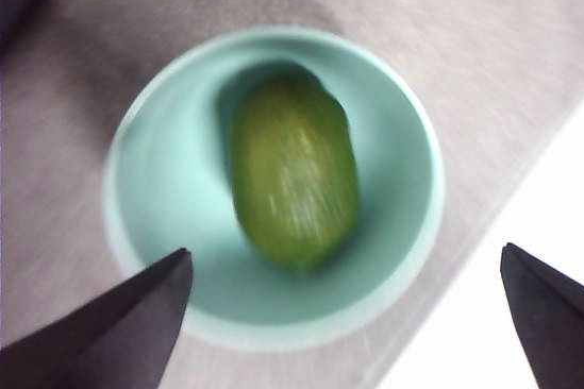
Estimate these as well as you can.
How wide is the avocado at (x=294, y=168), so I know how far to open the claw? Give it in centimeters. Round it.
~5 cm.
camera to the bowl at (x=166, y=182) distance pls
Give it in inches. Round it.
~8 in.
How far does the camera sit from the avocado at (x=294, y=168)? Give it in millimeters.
~180 mm.
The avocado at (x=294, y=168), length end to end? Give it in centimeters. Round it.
~9 cm.
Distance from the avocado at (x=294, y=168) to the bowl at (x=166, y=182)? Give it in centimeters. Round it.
~6 cm.
